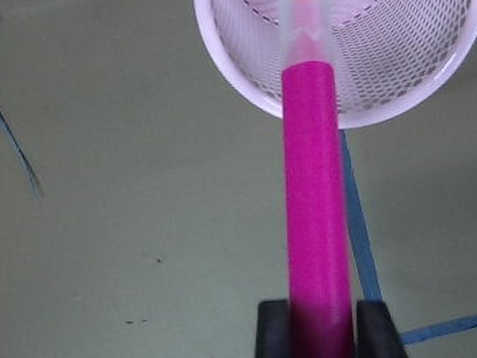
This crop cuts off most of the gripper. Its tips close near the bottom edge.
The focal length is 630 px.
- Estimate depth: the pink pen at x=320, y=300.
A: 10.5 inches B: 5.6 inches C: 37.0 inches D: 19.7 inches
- B
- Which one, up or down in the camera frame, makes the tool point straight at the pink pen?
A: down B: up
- B
